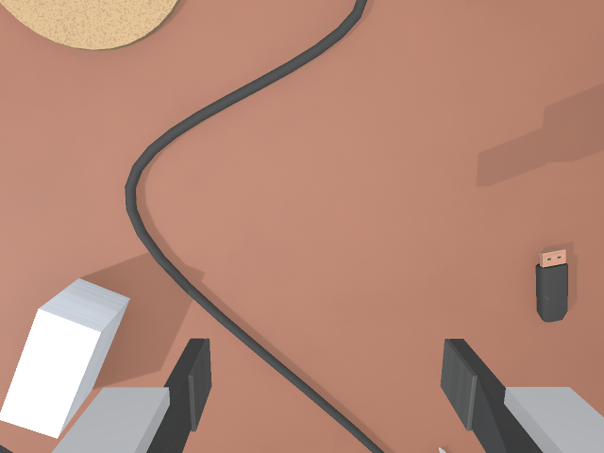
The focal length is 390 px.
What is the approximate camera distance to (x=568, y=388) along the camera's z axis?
9.0cm

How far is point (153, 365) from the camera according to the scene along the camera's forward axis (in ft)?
0.78

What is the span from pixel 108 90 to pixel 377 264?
175 mm

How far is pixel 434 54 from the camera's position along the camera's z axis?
0.665 feet

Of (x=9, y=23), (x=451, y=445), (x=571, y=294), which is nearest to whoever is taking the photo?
(x=9, y=23)

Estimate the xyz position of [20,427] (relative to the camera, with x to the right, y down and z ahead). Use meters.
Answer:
(-0.178, 0.128, 0.244)

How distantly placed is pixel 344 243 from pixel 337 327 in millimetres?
54

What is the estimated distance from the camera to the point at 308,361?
24.4 centimetres

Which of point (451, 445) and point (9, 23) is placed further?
point (451, 445)

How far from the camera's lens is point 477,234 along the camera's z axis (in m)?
0.23

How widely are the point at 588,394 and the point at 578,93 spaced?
20.0 cm

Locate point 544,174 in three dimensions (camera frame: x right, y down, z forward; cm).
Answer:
(14.0, -3.0, 22.2)

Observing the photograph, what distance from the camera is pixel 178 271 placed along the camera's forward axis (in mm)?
222

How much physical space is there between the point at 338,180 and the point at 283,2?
0.09 meters

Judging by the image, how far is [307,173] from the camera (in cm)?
21.4

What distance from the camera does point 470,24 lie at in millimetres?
200

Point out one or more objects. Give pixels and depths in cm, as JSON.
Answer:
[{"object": "plug", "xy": [552, 285], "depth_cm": 23.1}, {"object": "block", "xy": [62, 357], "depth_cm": 19.1}]

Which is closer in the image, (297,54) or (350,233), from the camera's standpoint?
(297,54)
